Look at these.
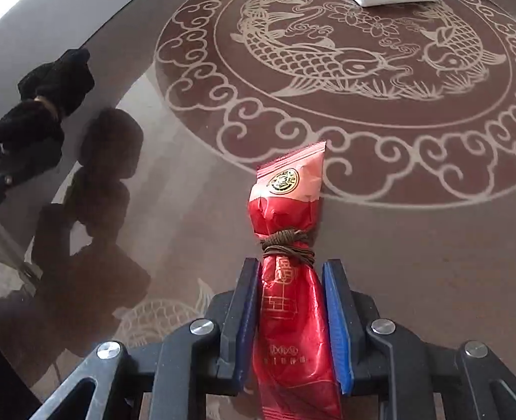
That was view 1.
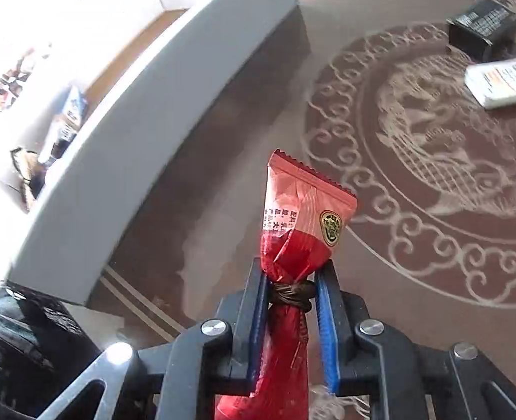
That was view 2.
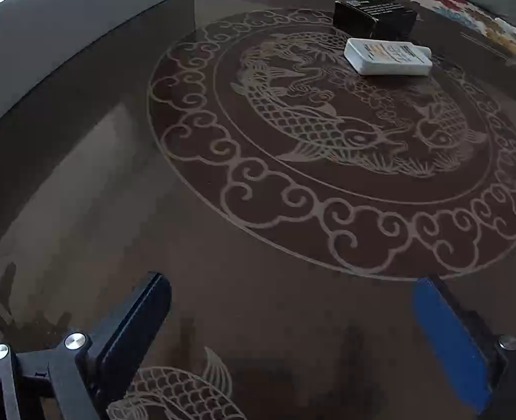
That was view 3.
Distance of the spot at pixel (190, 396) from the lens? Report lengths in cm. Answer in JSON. {"result_cm": 12}
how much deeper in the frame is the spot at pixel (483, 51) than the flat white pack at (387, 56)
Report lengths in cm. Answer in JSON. {"result_cm": 9}
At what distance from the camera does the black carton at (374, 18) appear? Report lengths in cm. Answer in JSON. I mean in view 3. {"result_cm": 25}
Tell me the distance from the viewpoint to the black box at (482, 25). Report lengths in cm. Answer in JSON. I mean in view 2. {"result_cm": 23}
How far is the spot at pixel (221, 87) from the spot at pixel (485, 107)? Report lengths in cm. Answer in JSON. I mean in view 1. {"result_cm": 18}
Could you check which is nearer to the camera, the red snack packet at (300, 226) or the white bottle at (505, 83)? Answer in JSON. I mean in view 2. {"result": "red snack packet"}
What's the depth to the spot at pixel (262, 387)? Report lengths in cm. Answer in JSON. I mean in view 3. {"result_cm": 12}
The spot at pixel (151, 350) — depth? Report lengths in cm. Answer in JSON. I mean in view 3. {"result_cm": 13}
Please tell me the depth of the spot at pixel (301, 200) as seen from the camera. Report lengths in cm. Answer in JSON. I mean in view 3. {"result_cm": 17}
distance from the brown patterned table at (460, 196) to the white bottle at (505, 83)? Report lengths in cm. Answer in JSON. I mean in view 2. {"result_cm": 14}
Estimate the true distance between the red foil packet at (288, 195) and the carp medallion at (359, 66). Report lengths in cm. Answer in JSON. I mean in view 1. {"result_cm": 13}
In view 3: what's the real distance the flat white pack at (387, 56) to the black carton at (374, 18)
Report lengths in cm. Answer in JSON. {"result_cm": 5}
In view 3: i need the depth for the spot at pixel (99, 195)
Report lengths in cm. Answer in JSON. {"result_cm": 17}
